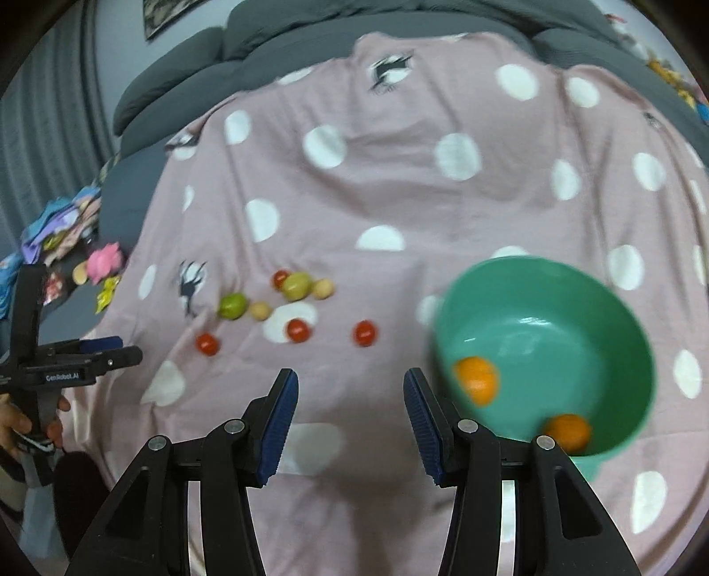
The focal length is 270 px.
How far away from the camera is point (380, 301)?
1.066ft

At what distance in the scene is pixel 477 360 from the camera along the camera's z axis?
0.665 feet

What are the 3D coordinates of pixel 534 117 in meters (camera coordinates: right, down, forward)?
(0.275, -0.283, 0.271)

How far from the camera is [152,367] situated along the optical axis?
0.963 ft

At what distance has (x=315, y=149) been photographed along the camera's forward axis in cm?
37.1

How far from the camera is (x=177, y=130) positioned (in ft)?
1.83

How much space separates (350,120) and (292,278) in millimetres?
252

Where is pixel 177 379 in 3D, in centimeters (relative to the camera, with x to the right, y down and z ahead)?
(-20.6, 8.8, 26.2)

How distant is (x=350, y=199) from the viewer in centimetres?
40.2

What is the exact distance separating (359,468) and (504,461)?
122mm

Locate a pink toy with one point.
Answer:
(104, 262)

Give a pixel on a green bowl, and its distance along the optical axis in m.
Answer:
[576, 288], 0.211 m

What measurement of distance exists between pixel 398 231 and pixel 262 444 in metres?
0.39

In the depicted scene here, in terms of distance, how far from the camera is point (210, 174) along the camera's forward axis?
1.348ft

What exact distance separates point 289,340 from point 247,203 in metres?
0.25

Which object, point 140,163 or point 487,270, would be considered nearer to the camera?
point 487,270

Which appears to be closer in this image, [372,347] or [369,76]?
[372,347]

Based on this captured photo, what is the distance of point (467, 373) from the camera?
194 millimetres

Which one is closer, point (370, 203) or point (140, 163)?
point (370, 203)
